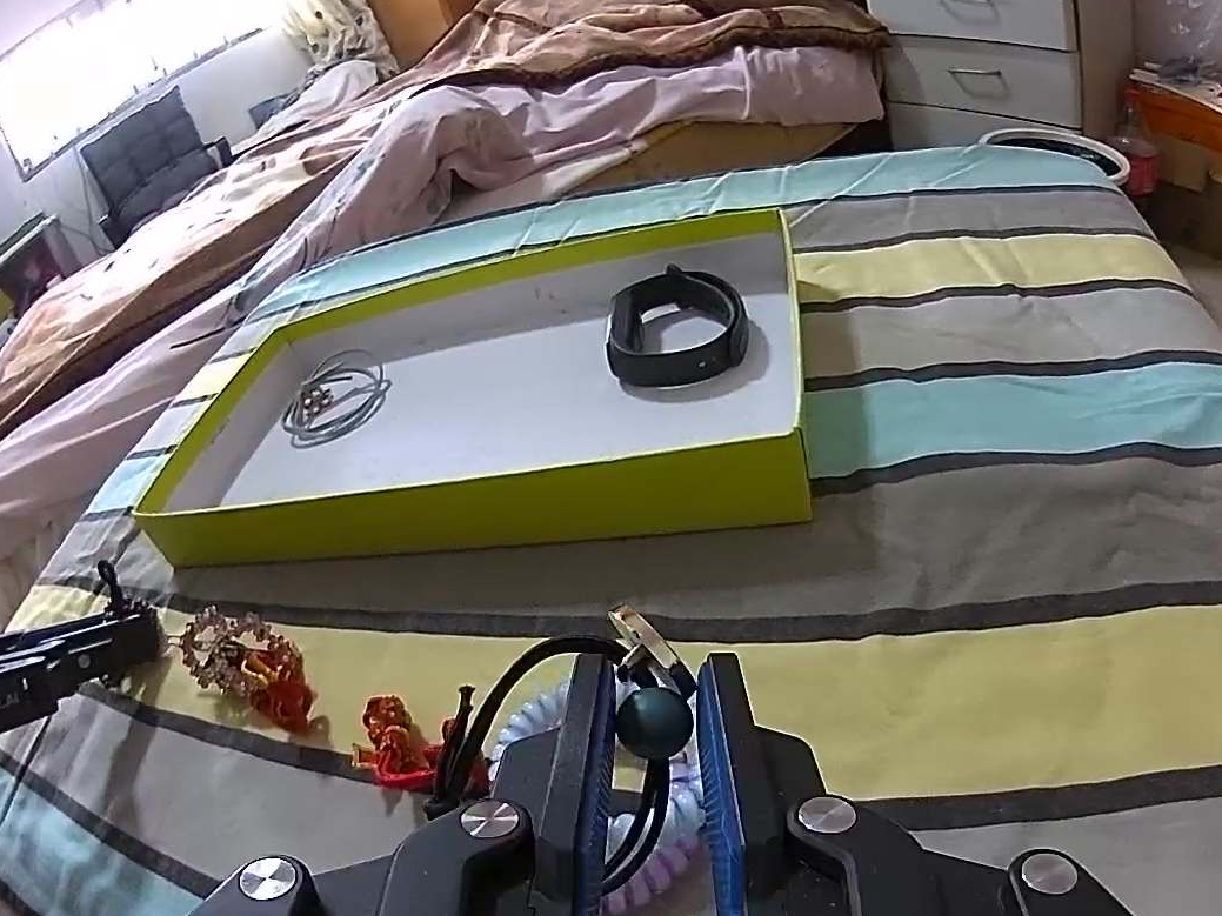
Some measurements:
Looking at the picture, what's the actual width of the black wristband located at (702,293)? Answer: 5.3 centimetres.
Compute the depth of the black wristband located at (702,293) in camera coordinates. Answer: 28.8 centimetres.
